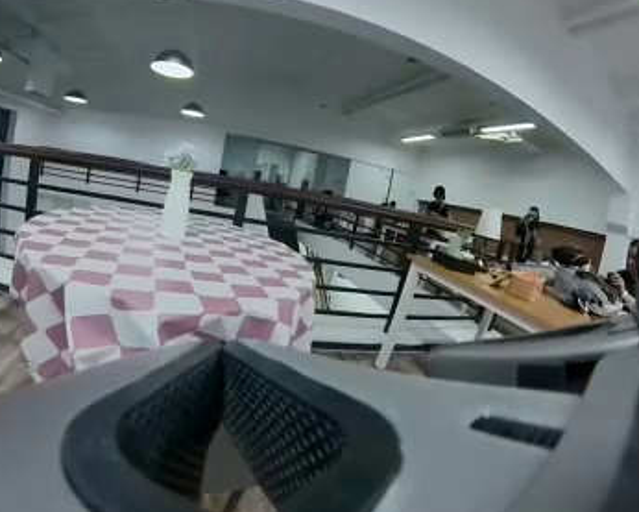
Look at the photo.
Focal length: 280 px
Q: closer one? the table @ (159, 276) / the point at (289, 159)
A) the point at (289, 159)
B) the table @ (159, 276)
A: B)
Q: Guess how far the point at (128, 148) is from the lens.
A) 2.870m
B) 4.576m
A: B)
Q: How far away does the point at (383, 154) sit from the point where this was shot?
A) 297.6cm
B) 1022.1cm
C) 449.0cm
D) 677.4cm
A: D)
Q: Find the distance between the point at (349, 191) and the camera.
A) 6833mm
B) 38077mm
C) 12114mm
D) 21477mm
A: A)
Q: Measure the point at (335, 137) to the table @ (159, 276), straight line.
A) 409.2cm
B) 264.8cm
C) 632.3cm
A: C)
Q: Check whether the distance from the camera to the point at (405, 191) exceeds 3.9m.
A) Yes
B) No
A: A)
